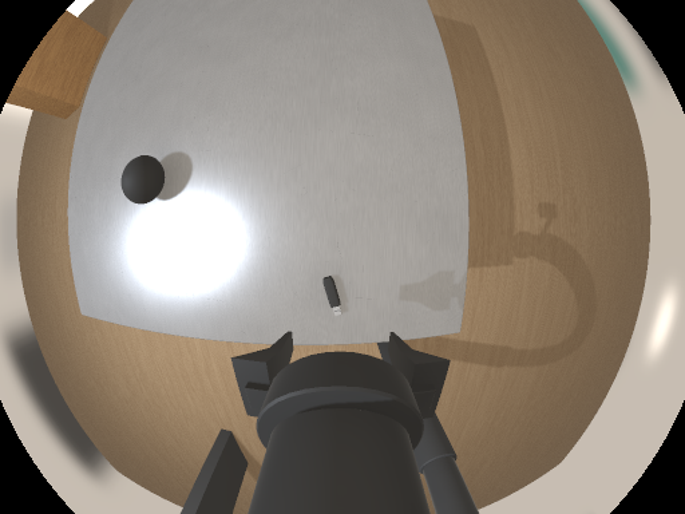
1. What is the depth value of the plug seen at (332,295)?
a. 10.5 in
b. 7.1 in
a.
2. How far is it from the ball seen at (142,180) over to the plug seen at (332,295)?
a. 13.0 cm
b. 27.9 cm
b.
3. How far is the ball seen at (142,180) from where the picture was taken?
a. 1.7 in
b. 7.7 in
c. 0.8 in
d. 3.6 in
b.
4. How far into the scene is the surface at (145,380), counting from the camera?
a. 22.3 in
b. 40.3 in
b.
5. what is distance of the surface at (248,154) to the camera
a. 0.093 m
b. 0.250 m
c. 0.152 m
b.
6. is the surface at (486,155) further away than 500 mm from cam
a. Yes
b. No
a.
